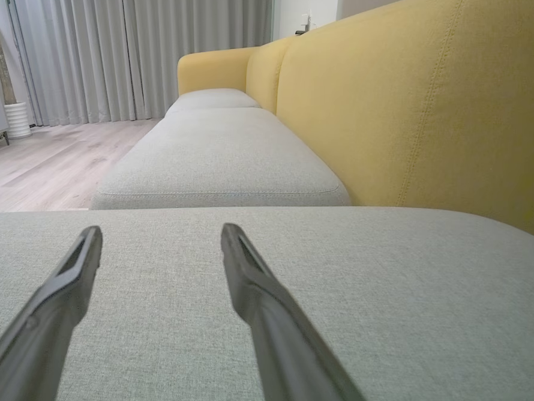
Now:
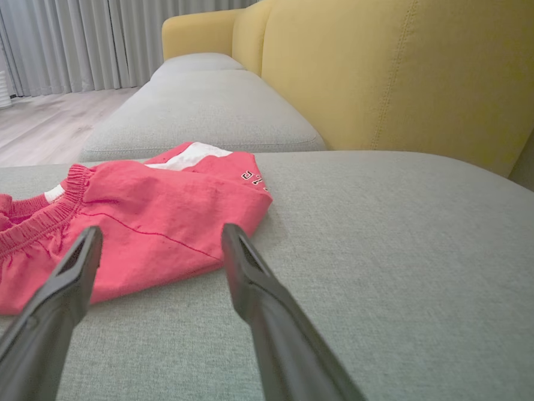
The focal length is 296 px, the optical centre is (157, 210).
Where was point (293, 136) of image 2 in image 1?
[315, 185]
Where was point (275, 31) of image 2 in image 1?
[290, 71]
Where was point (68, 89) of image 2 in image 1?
[85, 120]
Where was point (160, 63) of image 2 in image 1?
[175, 98]
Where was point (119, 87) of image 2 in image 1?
[134, 119]
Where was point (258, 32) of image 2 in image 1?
[273, 71]
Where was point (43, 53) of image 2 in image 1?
[63, 86]
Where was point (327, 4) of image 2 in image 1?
[346, 50]
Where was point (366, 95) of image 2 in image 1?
[392, 145]
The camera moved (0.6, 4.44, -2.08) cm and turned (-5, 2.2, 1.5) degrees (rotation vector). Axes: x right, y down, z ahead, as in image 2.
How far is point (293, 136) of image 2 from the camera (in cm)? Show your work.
In image 1: (315, 185)
Lens distortion: small
Corrected for the turn = (315, 185) rotated by (5, -2.2, -1.5) degrees = (301, 156)
Shift in y = 156 - 136 = 20 px
Pixels from centre = 156 - 210 = -54 px
Depth = (focal length * move down - pixels from centre * move ahead) / shift = (296 * 4.44 - (-54) * (-2.08)) / 20 = (1314.24 - 112.32) / 20 = 1201.92 / 20 = 60.1 cm
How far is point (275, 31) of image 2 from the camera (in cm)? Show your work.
In image 1: (290, 71)
Lens distortion: small
Corrected for the turn = (290, 71) rotated by (5, -2.2, -1.5) degrees = (278, 37)
Shift in y = 37 - 31 = 6 px, too small to triangulate
Depth ~ 120.7 cm
